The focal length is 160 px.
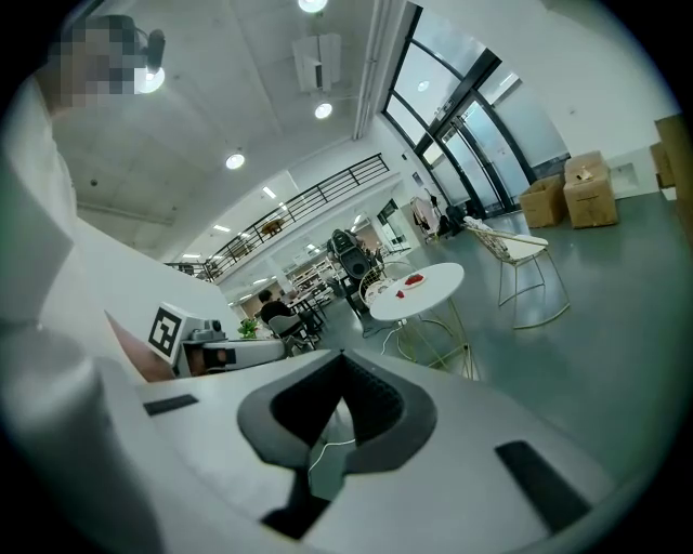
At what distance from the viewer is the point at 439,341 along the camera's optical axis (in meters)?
1.18

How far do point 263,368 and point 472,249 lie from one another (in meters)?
3.43

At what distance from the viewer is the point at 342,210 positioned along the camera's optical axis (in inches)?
200.51

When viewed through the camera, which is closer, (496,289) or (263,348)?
(263,348)

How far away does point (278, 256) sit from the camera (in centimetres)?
523.9

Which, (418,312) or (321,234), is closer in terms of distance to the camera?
(418,312)

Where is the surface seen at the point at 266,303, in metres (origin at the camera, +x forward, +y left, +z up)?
(2.306, 1.189, -0.478)

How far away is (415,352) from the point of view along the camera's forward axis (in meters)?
1.24

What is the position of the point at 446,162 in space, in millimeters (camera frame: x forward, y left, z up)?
(3361, -2584, 2802)

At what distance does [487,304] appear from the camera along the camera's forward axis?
119.9cm

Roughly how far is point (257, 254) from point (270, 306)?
3395mm

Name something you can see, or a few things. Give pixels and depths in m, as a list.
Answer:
- plate (414, 280): 0.812 m

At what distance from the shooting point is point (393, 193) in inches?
236.99

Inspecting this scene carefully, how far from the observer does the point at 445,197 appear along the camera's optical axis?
4.05 m

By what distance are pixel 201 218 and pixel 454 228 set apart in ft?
26.73

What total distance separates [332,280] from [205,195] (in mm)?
5484

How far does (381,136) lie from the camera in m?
4.47

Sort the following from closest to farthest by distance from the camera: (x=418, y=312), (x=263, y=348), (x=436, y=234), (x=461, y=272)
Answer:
(x=263, y=348) → (x=418, y=312) → (x=461, y=272) → (x=436, y=234)
